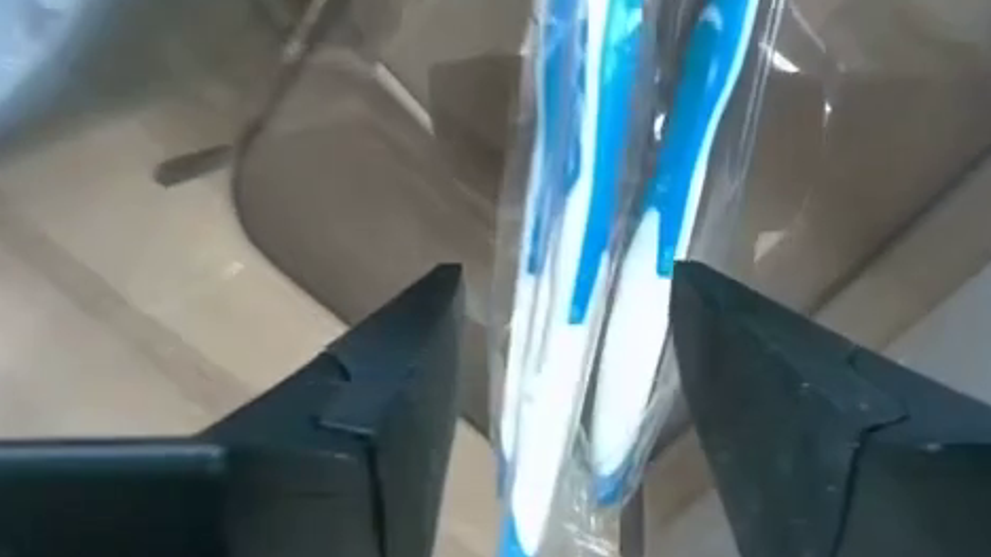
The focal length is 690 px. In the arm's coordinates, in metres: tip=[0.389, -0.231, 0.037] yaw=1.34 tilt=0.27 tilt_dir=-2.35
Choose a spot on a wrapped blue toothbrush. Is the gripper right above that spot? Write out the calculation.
Wrapped blue toothbrush: pixel (632, 208)
Going straight down, the gripper lands at: (588, 283)
Offset right in the picture ≈ 0.006 m
Offset up in the picture ≈ 0.011 m
Picture right, in the arm's axes = (cos(yaw), sin(yaw)) = (cos(1.34), sin(1.34)) = (0.229, 0.973)
Picture up, in the arm's axes = (-sin(yaw), cos(yaw)) = (-0.973, 0.229)
Move = offset right × picture right + offset up × picture up = 0.006 × (0.229, 0.973) + 0.011 × (-0.973, 0.229) = (-0.009, 0.008) m
Goal = tip + move = (0.389, -0.231) + (-0.009, 0.008) = (0.380, -0.223) m
Distance to move = √((-0.009)² + 0.008²) = 0.012 m
Lined up (within 0.02 m)? 0.012 < 0.02, so yes
